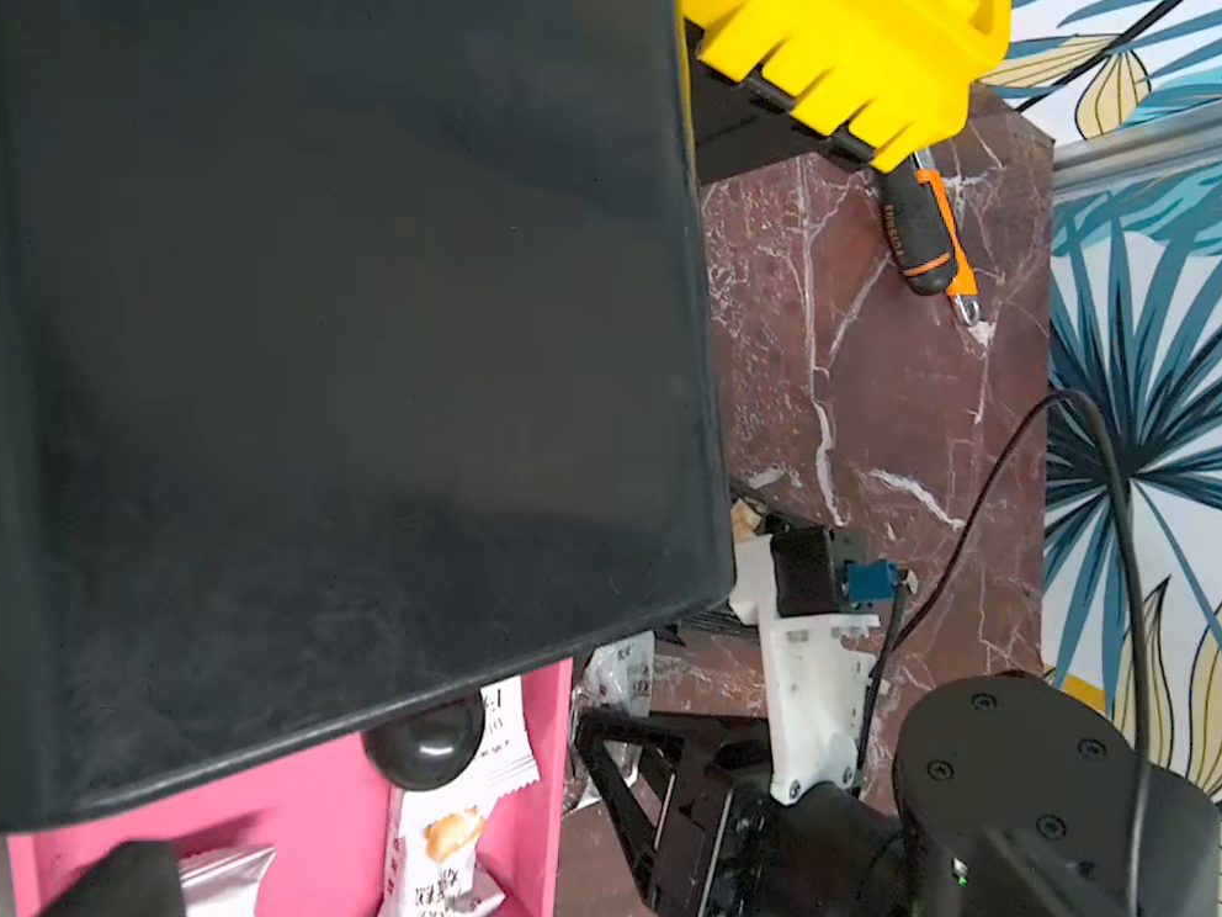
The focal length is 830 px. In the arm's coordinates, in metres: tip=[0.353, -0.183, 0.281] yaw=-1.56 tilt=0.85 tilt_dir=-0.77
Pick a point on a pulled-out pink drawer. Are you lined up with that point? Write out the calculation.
Pulled-out pink drawer: at (314, 801)
Where the gripper would land if it went straight down: (309, 718)
Offset right in the picture ~ 0.056 m
Offset up in the picture ~ -0.064 m
Picture right, in the arm's axes = (cos(yaw), sin(yaw)) = (cos(-1.56), sin(-1.56)) = (0.011, -1.000)
Picture up, in the arm's axes = (-sin(yaw), cos(yaw)) = (1.000, 0.011)
Move = offset right * picture right + offset up * picture up = 0.056 * (0.011, -1.000) + (-0.064) * (1.000, 0.011) = (-0.063, -0.057) m
New position = tip + move = (0.353, -0.183) + (-0.063, -0.057) = (0.290, -0.240) m
Length of the move = sqrt((-0.063)**2 + (-0.057)**2) = 0.085 m
Lined up (within 0.02 m)? 0.085 >= 0.02, so no
